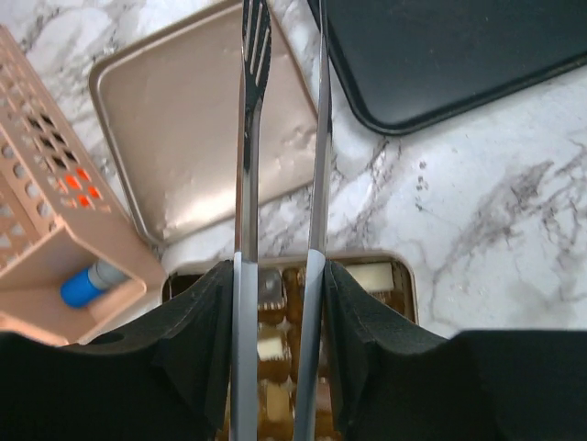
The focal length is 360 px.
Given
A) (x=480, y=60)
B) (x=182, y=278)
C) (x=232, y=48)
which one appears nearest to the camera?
(x=182, y=278)

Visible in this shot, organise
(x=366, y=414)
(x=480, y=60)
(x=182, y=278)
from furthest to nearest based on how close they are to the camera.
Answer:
(x=480, y=60)
(x=182, y=278)
(x=366, y=414)

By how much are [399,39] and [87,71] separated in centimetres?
29.8

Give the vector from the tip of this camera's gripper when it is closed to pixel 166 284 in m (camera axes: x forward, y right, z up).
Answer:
(0.119, -0.091, -0.025)

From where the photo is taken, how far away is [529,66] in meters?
0.292

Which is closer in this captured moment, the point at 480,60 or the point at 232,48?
the point at 480,60

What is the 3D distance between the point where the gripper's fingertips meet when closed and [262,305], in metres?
0.133

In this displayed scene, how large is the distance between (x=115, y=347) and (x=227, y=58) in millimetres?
318

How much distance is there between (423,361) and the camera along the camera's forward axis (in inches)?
1.67

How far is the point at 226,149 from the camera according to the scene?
0.322 m

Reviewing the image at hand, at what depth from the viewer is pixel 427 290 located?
0.297 meters

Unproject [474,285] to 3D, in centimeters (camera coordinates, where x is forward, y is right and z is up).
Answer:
(29.2, 14.6, -4.9)

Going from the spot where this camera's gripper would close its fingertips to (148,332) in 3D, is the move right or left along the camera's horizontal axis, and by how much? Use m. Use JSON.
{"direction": "left", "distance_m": 0.026}

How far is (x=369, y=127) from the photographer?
11.31 inches

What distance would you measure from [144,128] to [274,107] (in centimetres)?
12.5

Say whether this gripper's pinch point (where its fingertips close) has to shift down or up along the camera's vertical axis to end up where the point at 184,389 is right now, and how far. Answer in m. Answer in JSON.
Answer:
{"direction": "down", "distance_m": 0.019}

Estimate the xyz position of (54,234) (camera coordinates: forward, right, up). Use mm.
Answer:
(246, -167, -7)

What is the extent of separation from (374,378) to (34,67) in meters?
0.445

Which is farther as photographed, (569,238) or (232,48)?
(232,48)

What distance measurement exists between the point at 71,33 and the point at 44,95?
0.226ft

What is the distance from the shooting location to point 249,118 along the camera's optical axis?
150 mm

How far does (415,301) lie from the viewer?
244 millimetres

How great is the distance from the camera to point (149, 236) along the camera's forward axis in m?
0.328

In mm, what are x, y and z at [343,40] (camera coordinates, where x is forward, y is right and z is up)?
(316, 42, 163)

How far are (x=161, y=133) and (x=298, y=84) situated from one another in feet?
0.438

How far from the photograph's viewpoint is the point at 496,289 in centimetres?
29.0

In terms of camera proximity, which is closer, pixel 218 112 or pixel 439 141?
pixel 439 141
